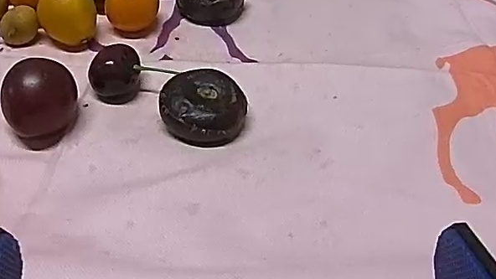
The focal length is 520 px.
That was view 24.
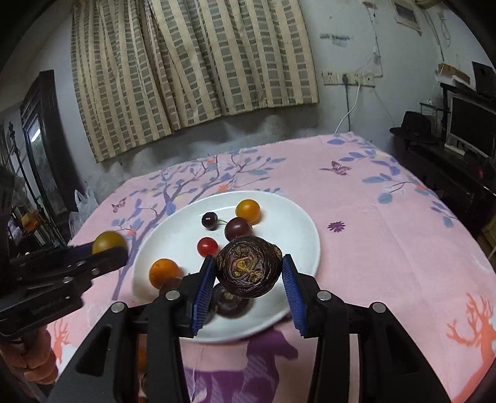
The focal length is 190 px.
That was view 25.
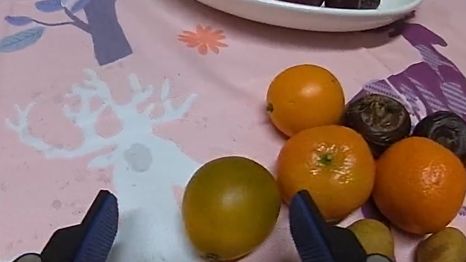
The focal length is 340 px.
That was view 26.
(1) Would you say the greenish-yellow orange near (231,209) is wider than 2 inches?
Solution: nope
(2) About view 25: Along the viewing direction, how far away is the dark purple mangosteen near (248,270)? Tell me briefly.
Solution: Looks like 4.5 inches.
